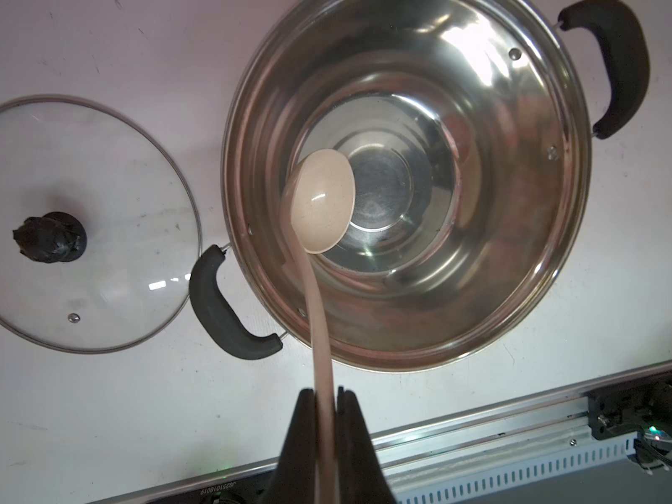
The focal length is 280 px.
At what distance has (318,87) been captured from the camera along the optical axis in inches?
9.31

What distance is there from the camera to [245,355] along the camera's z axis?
0.204 metres

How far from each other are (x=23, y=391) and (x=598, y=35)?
2.039 ft

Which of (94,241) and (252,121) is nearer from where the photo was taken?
(252,121)

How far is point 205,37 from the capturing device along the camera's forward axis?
0.867ft

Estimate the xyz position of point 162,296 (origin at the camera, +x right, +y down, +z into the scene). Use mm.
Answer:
(-192, 46, 308)

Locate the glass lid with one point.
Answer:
(121, 174)

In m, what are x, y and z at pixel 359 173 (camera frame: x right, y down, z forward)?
(0.025, -0.080, 0.304)

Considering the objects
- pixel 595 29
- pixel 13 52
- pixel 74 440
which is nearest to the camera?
pixel 595 29

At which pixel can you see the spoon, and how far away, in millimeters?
[322, 200], 268 millimeters

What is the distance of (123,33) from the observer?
0.257 metres

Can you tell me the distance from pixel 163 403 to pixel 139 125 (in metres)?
0.299

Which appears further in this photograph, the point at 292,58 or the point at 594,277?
the point at 594,277

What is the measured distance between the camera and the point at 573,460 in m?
0.412

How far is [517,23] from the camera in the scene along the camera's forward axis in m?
0.184

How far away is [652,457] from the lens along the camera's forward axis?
41.7 centimetres

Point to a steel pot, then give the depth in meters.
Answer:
[404,306], 0.291 meters

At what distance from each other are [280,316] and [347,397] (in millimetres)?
127

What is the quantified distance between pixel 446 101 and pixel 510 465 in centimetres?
45.7

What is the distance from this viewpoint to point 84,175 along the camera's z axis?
0.904 ft
